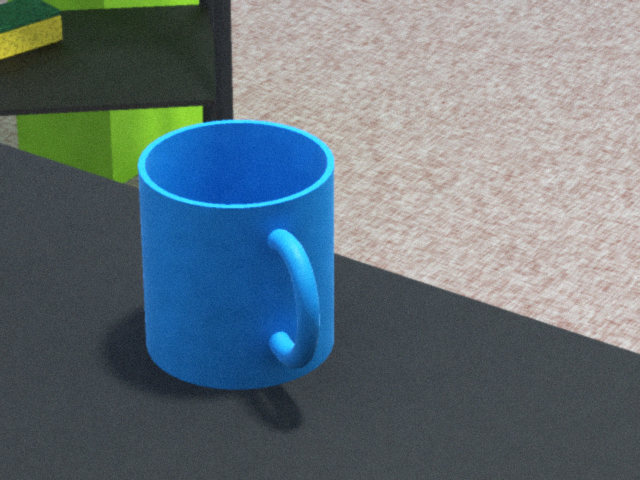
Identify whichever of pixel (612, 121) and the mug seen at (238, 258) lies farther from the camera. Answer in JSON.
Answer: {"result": "pixel (612, 121)"}
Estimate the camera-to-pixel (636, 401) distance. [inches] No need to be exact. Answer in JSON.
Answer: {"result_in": 39}
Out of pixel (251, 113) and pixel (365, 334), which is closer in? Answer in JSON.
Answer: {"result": "pixel (365, 334)"}
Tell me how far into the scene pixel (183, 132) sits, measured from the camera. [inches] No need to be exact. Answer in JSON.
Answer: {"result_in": 40}
